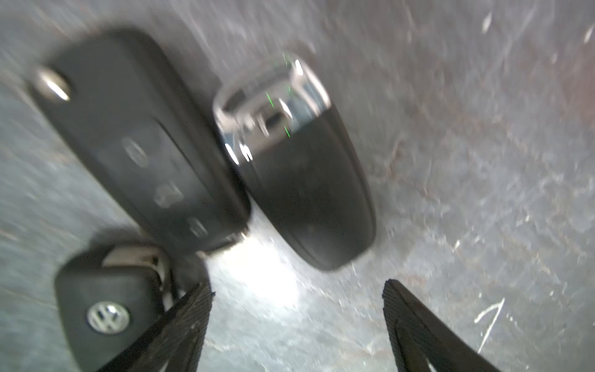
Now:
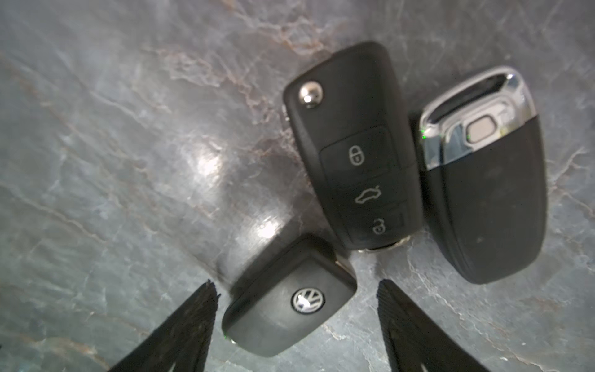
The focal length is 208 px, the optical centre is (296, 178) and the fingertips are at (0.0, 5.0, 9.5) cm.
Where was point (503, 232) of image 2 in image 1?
[333, 219]
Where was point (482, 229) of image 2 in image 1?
[310, 219]
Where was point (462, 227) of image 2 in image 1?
[289, 219]
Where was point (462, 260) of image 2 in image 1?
[304, 252]
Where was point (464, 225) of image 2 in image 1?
[291, 217]
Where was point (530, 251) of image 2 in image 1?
[366, 234]
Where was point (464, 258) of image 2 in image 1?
[305, 249]
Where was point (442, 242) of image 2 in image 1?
[281, 236]
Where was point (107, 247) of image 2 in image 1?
out of view
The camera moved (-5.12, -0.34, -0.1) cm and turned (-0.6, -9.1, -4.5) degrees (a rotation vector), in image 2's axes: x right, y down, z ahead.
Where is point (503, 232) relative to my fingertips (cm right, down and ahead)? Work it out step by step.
In image 1: (333, 219)
Lens distortion: small
Without the rotation = (333, 219) rotated by (0.6, 9.1, 4.5) degrees = (365, 223)
Shift in x = 365 - 503 = -138 px
Pixels from centre = 365 - 296 = 69 px
Depth = (focal length * move right - pixels from centre * move ahead) / shift = (208 * (-5.12) - 69 * (-0.1)) / (-138) = (-1064.96 - (-6.9)) / (-138) = -1058.06 / (-138) = 7.7 cm
Right of the camera = (x - centre x) * depth / focal length = (503 - 296) * 7.7 / 208 = 7.7 cm
Down from the camera = (y - centre y) * depth / focal length = (232 - 178) * 7.7 / 208 = 2.0 cm
From the fingertips = (right, down, depth) - fingertips = (7.7, 2.0, 7.7) - (0.0, 5.0, 9.5) = (7.7, -3.0, -1.8) cm
Would closing now pinch that exact spot? no
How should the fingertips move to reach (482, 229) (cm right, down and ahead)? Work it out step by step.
In image 1: (310, 219)
Lens distortion: small
Without the rotation = (310, 219) rotated by (0.6, 9.1, 4.5) degrees = (340, 220)
Shift in x = 340 - 482 = -142 px
Pixels from centre = 340 - 296 = 44 px
Depth = (focal length * move right - pixels from centre * move ahead) / shift = (208 * (-5.12) - 44 * (-0.1)) / (-142) = (-1064.96 - (-4.4)) / (-142) = -1060.56 / (-142) = 7.5 cm
Right of the camera = (x - centre x) * depth / focal length = (482 - 296) * 7.5 / 208 = 6.7 cm
Down from the camera = (y - centre y) * depth / focal length = (229 - 178) * 7.5 / 208 = 1.8 cm
From the fingertips = (right, down, depth) - fingertips = (6.7, 1.8, 7.5) - (0.0, 5.0, 9.5) = (6.7, -3.2, -2.0) cm
Would closing now pinch that exact spot? no
